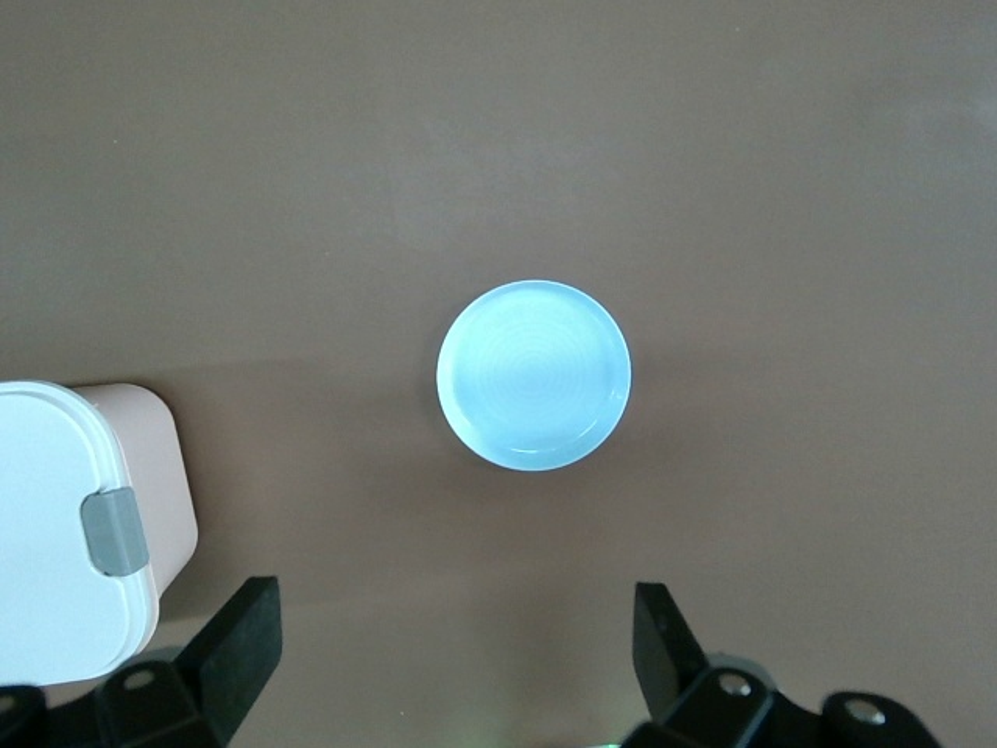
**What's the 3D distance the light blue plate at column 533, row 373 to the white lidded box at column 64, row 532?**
400 millimetres.

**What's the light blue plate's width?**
186 millimetres.

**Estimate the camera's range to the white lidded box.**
440 millimetres.

